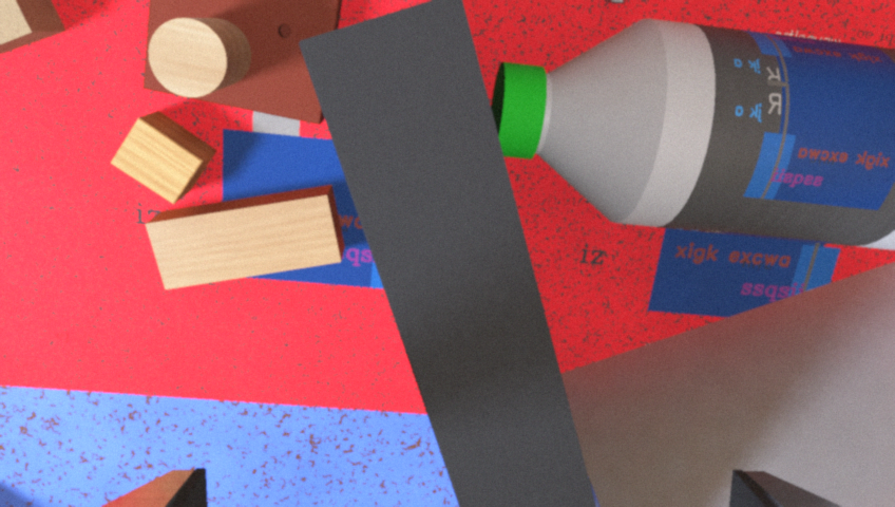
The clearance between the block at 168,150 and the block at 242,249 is 0.6 cm.
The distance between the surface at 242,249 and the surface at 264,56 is 6.9 cm.
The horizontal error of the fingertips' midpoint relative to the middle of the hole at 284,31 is 10.1 cm.
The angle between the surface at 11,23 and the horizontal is 11 degrees.
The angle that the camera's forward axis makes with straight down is 19 degrees.
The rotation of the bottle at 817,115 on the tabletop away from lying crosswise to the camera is 7 degrees.
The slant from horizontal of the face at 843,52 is 66 degrees.
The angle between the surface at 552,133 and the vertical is 52 degrees.
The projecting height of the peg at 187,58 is 3.4 cm.
